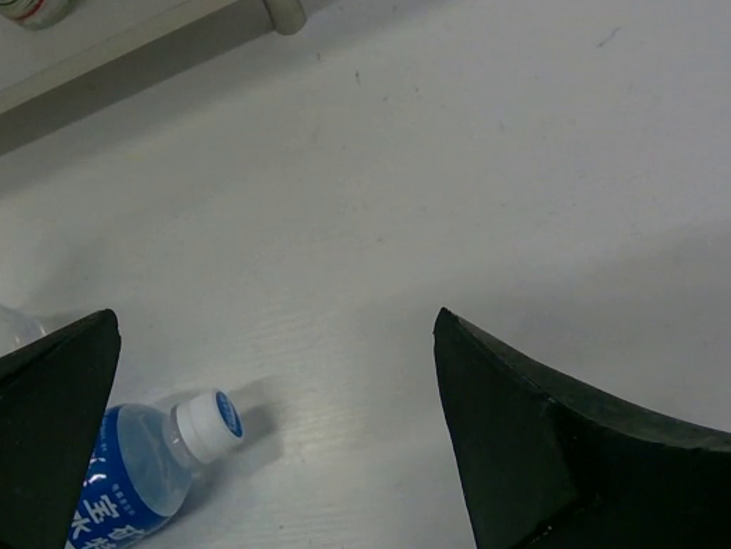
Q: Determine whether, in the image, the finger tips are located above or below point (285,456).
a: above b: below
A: a: above
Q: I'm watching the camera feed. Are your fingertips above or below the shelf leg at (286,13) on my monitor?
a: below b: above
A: a: below
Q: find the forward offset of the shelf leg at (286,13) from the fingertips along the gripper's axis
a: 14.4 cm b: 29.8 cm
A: b: 29.8 cm
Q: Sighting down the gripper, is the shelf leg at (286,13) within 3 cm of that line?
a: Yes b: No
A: b: No
